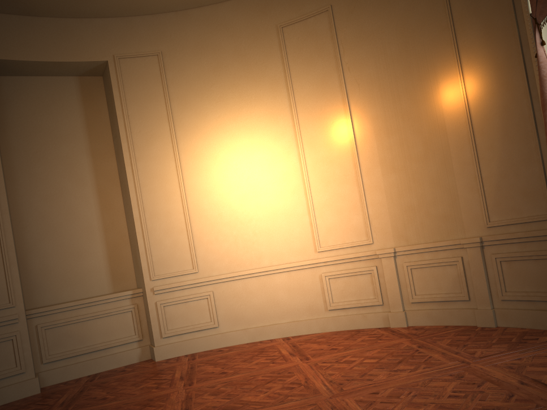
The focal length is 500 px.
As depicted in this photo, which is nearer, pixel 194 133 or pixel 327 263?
pixel 327 263

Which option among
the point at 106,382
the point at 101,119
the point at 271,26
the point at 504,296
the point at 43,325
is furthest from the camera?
the point at 101,119

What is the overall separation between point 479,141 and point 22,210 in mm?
5230

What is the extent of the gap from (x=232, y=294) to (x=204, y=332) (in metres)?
0.59

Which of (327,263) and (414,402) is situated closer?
(414,402)

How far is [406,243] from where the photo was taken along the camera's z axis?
547 cm

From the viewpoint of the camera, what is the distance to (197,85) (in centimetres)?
643

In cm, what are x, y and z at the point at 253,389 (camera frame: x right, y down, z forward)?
(-17, 154, 413)

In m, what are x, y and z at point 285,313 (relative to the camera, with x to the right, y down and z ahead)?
(0.15, 1.33, 6.14)

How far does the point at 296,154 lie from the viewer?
20.2ft

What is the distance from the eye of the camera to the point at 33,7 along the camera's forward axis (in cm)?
588

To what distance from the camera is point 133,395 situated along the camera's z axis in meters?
4.66

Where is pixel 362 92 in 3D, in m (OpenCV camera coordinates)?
(1.01, -1.28, 5.73)

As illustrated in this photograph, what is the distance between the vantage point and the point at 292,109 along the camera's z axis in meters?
6.14

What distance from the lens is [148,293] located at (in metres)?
6.13

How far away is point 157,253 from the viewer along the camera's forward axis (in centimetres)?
621

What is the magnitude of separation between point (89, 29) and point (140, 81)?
84 centimetres

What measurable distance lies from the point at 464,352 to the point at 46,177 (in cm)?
518

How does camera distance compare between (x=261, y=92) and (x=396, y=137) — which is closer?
(x=396, y=137)

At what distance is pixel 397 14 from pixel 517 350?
358cm

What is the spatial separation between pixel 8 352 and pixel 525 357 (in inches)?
198

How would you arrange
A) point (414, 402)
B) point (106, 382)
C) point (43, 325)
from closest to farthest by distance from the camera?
point (414, 402)
point (106, 382)
point (43, 325)

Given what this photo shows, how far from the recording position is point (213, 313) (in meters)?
6.19
